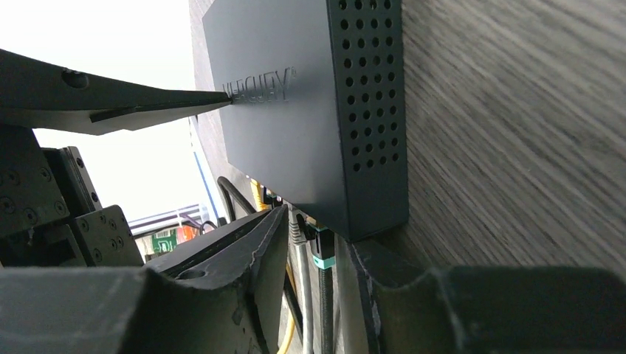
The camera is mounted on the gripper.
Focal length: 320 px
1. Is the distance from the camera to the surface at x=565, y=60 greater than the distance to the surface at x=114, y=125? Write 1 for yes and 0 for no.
0
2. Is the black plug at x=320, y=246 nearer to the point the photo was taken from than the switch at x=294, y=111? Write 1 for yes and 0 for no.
0
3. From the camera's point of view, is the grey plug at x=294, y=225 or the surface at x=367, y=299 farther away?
The grey plug at x=294, y=225.
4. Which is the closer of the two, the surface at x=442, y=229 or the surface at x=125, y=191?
The surface at x=442, y=229.
